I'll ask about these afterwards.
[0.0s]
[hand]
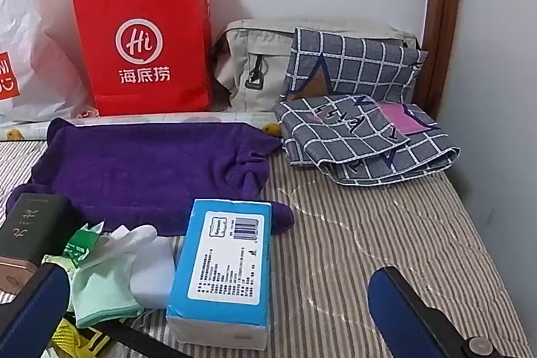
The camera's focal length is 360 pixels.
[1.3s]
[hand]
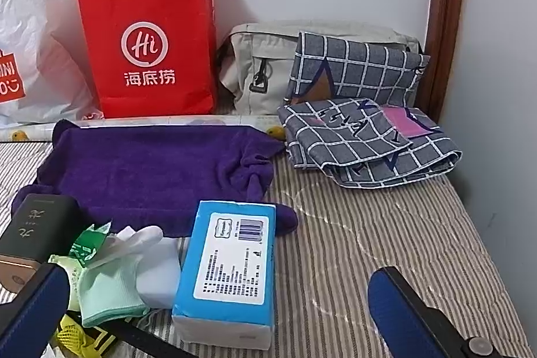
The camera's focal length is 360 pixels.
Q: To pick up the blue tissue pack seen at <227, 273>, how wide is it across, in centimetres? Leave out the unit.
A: 8.9
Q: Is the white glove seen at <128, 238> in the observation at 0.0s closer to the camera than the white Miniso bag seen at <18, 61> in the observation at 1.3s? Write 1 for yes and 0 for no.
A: 1
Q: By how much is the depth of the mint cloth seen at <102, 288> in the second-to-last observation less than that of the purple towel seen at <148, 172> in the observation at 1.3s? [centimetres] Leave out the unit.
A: 24.3
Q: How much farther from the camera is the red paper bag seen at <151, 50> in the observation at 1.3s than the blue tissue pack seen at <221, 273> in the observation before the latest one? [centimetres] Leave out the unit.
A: 27.9
